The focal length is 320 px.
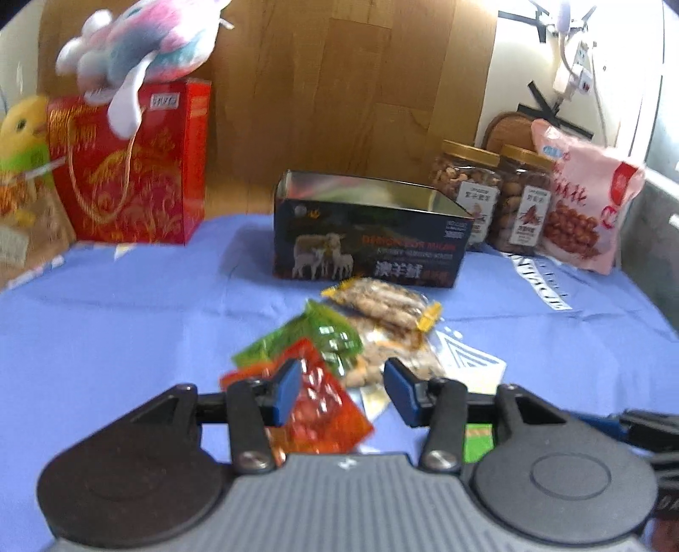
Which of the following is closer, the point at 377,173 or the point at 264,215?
the point at 264,215

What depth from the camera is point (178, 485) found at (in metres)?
0.05

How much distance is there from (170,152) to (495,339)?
0.38 meters

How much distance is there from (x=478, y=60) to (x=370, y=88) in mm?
190

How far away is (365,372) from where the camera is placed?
8.51 inches

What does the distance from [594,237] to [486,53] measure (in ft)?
1.18

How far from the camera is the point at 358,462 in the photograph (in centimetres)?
6.0

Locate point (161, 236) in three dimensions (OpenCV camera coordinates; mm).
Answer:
(-222, -66, 327)

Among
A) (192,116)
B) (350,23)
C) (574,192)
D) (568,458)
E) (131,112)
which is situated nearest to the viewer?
(568,458)

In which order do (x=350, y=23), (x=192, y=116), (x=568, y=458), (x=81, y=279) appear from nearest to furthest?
(x=568, y=458)
(x=81, y=279)
(x=192, y=116)
(x=350, y=23)

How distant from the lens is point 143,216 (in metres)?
0.31

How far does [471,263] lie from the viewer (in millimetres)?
402

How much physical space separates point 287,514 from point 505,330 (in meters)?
0.29

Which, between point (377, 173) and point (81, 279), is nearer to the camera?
point (81, 279)

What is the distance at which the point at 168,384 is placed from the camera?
7.23 inches

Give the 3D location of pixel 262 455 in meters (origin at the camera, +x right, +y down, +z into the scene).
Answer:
(-0.019, 0.036, 0.061)

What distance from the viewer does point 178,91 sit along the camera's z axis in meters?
0.24

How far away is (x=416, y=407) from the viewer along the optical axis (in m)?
0.10

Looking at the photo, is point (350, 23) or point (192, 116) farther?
point (350, 23)

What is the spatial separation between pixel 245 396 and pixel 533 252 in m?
0.52

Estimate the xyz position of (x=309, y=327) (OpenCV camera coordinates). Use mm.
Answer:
(-28, 27, 232)

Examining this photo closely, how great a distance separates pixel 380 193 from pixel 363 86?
6.50 inches

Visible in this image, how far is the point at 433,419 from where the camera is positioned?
77mm
